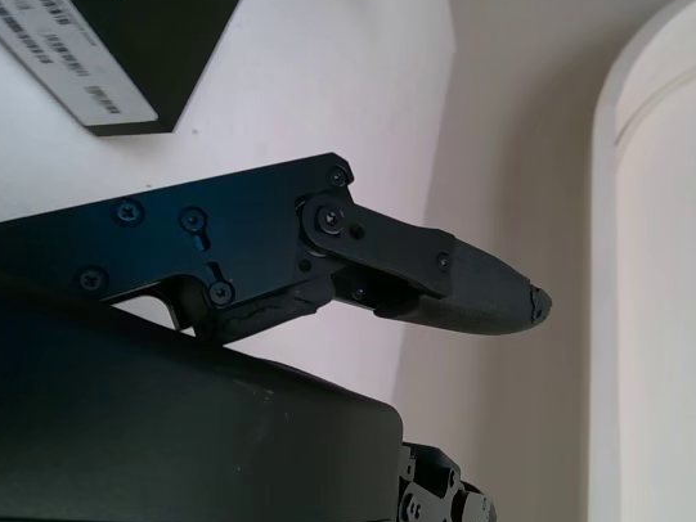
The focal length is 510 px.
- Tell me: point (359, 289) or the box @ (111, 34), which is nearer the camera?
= point (359, 289)
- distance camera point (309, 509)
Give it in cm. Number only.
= 7.1
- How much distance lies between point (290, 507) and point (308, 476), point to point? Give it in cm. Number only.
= 0.5
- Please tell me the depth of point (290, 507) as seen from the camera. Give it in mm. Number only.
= 69
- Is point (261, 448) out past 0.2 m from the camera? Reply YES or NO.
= NO
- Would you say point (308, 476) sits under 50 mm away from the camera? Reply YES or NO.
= NO
